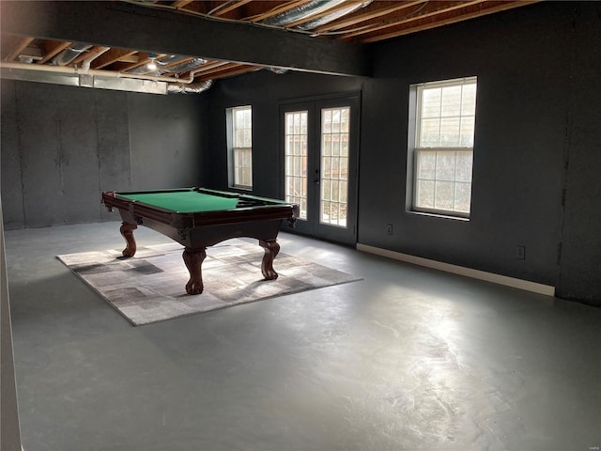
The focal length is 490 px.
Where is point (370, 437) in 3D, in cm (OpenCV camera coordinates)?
(33, 99, 228)

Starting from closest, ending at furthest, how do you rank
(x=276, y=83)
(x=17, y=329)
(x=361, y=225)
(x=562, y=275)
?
(x=17, y=329) → (x=562, y=275) → (x=361, y=225) → (x=276, y=83)

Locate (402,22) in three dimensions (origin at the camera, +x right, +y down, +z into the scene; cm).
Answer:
(99, -198, 473)

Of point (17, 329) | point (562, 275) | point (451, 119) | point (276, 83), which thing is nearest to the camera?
point (17, 329)

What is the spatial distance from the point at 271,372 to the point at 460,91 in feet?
12.2

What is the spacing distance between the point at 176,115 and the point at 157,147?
727 millimetres

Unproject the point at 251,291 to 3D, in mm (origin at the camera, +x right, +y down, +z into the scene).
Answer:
(-457, 614, 4512)

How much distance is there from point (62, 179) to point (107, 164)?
30.9 inches

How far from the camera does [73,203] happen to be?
8297 millimetres

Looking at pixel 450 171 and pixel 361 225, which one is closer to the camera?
pixel 450 171

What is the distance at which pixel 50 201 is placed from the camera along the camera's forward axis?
8.07 metres

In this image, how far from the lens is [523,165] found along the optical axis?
457cm

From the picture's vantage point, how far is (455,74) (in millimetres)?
5066

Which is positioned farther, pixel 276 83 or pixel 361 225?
pixel 276 83

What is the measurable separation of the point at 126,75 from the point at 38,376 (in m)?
5.93

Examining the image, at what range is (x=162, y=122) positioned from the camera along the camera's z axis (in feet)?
29.7

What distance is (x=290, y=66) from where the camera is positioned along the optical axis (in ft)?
16.8

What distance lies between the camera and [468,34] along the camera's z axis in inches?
194

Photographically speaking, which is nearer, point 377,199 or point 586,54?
point 586,54

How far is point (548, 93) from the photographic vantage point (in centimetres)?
434

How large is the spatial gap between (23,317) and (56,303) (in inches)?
14.3

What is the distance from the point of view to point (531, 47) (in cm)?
442

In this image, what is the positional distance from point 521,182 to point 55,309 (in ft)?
14.2
